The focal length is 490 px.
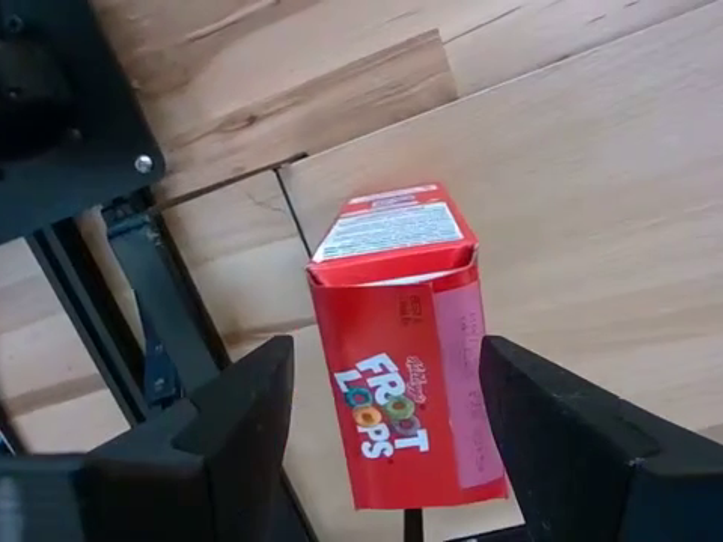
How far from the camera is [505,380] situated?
9.2 centimetres

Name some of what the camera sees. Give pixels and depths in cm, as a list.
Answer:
- red cereal box (402, 362): 11.3 cm

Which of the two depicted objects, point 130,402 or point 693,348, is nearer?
point 693,348

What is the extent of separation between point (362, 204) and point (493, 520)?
262 millimetres

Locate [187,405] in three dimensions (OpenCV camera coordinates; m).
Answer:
(-0.026, 0.020, 0.071)

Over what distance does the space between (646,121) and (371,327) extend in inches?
7.08

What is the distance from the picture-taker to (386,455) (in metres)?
0.120

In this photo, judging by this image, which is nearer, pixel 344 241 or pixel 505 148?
pixel 344 241

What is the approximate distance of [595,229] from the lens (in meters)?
0.231

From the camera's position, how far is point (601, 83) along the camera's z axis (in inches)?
8.45

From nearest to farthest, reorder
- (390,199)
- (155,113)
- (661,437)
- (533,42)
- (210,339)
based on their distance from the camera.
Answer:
(661,437) < (390,199) < (533,42) < (155,113) < (210,339)

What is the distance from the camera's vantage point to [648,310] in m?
0.243

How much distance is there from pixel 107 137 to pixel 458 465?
0.778ft

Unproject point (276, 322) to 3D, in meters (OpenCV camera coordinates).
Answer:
(-0.054, 0.033, 0.306)

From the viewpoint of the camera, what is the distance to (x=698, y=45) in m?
0.209

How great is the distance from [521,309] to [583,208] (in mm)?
56

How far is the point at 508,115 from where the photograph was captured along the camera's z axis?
22.1 cm

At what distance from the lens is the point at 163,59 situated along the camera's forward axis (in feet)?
0.860
